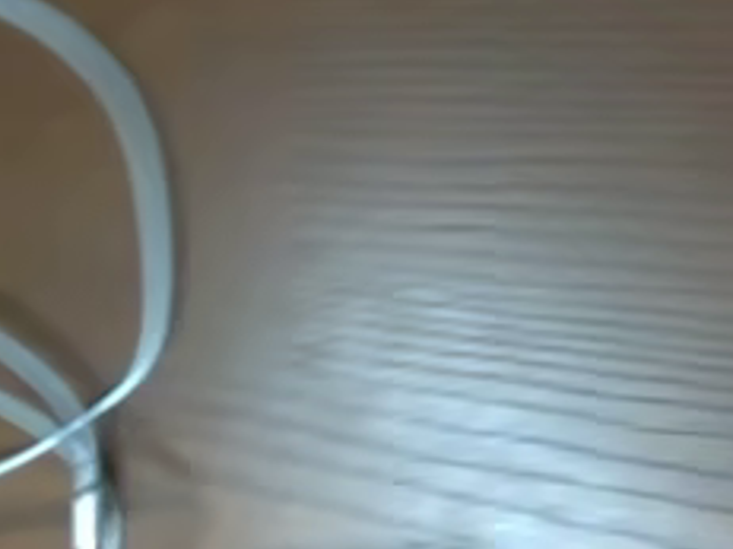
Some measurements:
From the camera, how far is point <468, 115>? 226 millimetres
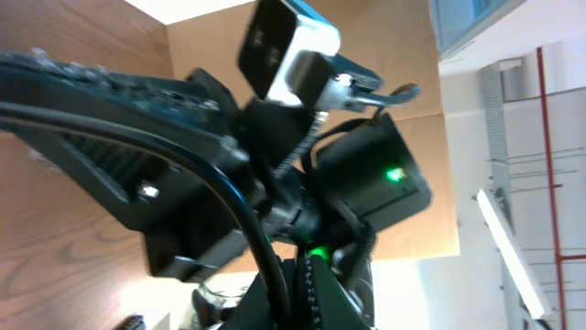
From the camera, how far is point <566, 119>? 2429 millimetres
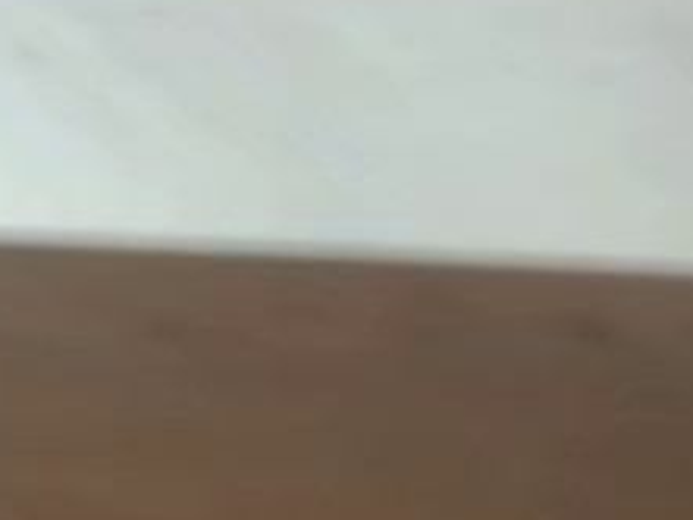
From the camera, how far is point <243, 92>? 601 millimetres
